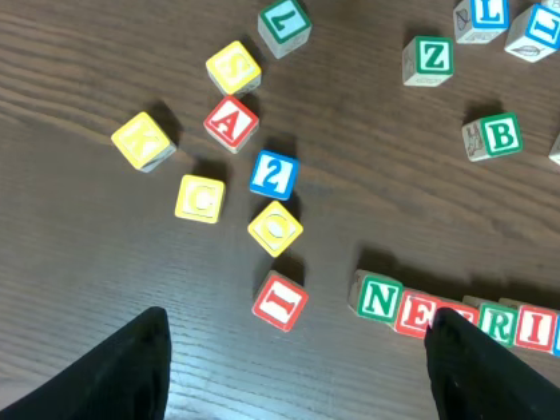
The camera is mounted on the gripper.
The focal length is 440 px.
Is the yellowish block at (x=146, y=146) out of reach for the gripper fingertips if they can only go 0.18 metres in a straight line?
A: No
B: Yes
B

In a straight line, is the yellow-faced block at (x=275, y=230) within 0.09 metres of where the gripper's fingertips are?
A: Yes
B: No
B

